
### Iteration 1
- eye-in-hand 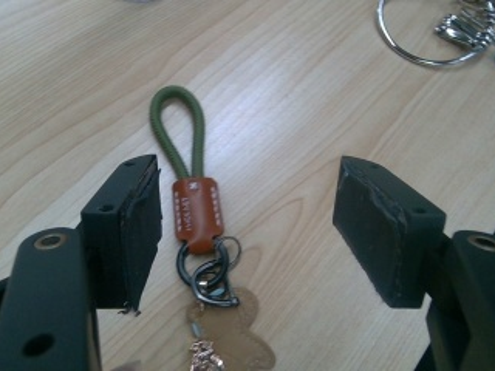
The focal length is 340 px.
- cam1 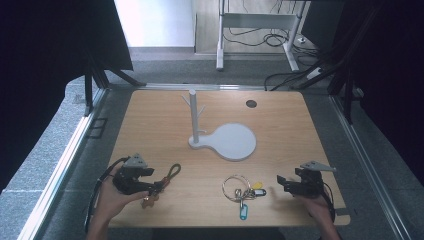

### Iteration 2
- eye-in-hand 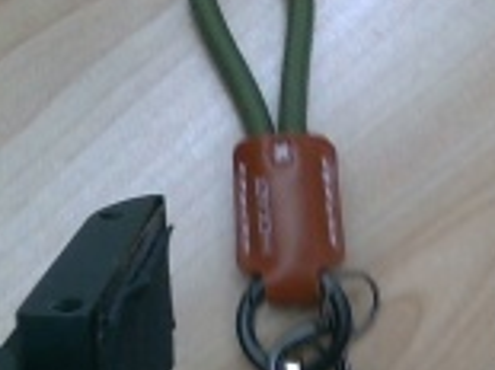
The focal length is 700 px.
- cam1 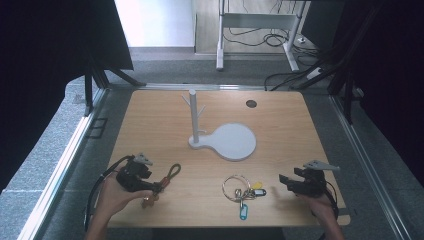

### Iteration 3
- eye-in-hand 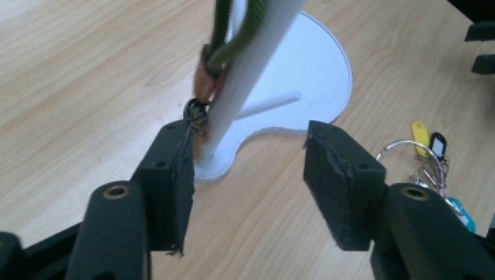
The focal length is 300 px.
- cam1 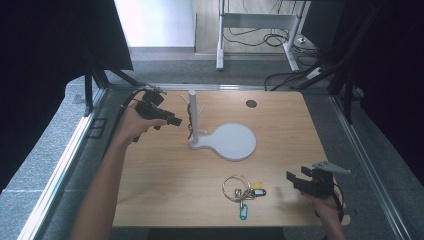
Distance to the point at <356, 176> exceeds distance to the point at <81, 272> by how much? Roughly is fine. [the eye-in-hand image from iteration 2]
9 cm.
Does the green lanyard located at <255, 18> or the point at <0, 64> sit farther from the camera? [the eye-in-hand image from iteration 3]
The point at <0, 64>.
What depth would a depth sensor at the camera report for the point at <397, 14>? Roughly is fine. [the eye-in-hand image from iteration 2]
19 cm.
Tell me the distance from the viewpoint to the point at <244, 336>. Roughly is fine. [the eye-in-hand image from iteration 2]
16 cm.
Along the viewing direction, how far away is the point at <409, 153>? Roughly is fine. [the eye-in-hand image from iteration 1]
23 cm.
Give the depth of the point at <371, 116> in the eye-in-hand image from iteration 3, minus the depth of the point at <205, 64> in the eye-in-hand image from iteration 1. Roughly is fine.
14 cm.
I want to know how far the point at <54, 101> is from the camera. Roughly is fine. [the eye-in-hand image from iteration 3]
26 cm.
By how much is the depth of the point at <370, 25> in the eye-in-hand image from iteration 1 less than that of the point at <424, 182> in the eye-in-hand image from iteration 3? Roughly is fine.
9 cm.
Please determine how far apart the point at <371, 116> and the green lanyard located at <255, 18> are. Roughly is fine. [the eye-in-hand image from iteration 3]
29 cm.
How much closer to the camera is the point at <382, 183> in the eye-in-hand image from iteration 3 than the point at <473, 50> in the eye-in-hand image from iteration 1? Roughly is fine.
18 cm.
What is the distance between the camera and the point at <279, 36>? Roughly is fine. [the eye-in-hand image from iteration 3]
13 cm.
